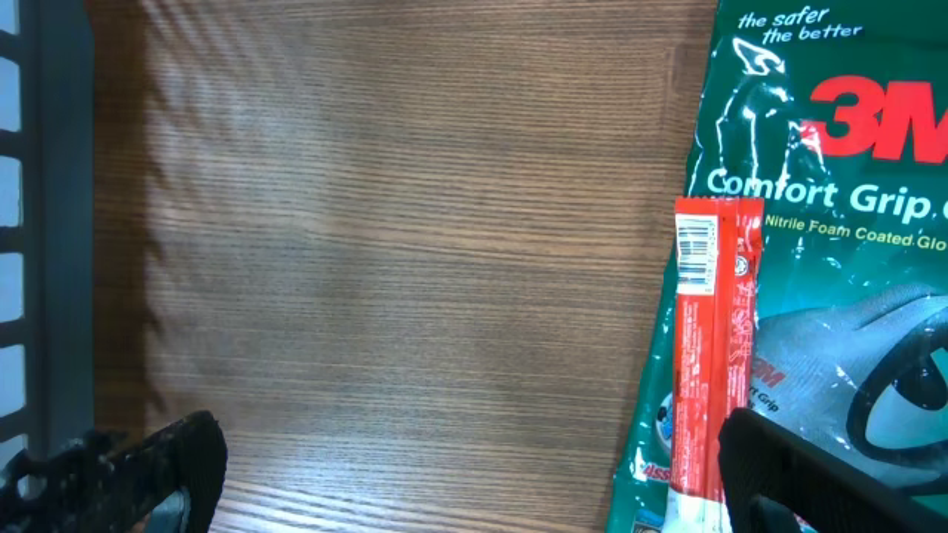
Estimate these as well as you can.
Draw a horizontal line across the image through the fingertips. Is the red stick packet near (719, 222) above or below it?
Above
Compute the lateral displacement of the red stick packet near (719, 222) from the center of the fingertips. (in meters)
Right by 0.097 meters
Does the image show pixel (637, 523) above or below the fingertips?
Below
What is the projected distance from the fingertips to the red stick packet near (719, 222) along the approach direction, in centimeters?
10.8 centimeters
